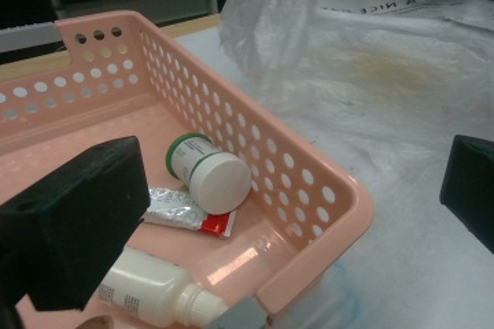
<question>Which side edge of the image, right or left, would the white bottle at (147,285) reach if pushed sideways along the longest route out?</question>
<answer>right</answer>
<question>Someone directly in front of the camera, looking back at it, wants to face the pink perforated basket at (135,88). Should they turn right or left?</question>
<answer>right</answer>
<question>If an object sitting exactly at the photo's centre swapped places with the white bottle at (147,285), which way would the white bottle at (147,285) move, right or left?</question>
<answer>right</answer>
